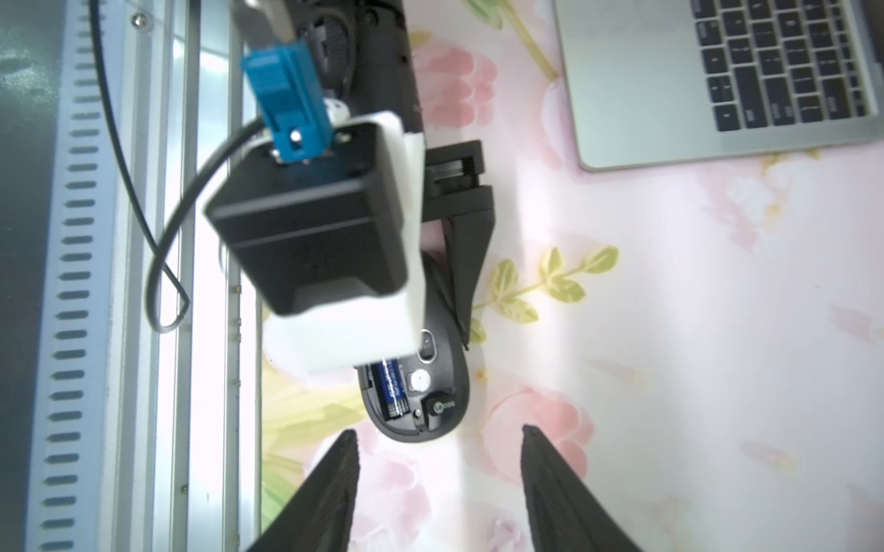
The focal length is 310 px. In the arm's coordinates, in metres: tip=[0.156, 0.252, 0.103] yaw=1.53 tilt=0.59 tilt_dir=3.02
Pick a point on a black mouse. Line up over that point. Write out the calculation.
Black mouse: pixel (415, 389)
Spot straight below the gripper: (432, 391)
Error right in the image ≈ -0.009 m
Error up in the image ≈ 0.000 m
Image right, in the arm's axes = (cos(yaw), sin(yaw)) = (cos(1.53), sin(1.53)) = (0.041, 0.999)
Image up, in the arm's axes = (-sin(yaw), cos(yaw)) = (-0.999, 0.041)
Move = error right * image right + error up * image up = -0.009 * (0.041, 0.999) + 0.000 * (-0.999, 0.041) = (0.000, -0.009) m
Goal = tip + move = (0.156, 0.252) + (0.000, -0.009) = (0.156, 0.243) m
Distance to move = sqrt(0.000^2 + (-0.009)^2) = 0.009 m
Lined up to begin with (within 0.02 m)? 0.009 < 0.02, so yes
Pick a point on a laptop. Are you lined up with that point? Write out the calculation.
Laptop: pixel (695, 79)
Spot straight below the gripper: (432, 391)
Error right in the image ≈ 0.175 m
Error up in the image ≈ 0.183 m
Image right, in the arm's axes = (cos(yaw), sin(yaw)) = (cos(1.53), sin(1.53)) = (0.041, 0.999)
Image up, in the arm's axes = (-sin(yaw), cos(yaw)) = (-0.999, 0.041)
Move = error right * image right + error up * image up = 0.175 * (0.041, 0.999) + 0.183 * (-0.999, 0.041) = (-0.176, 0.182) m
Goal = tip + move = (0.156, 0.252) + (-0.176, 0.182) = (-0.020, 0.434) m
Distance to move = sqrt((-0.176)^2 + 0.182^2) = 0.253 m
Lined up (within 0.02 m)? 0.253 >= 0.02, so no
